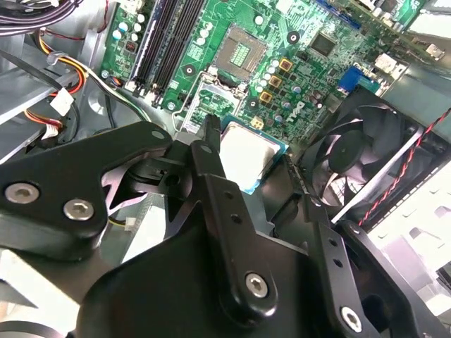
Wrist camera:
the open socket est. width: 4.0 cm
the motherboard depth value: 28.6 cm
the open socket camera distance: 27.1 cm
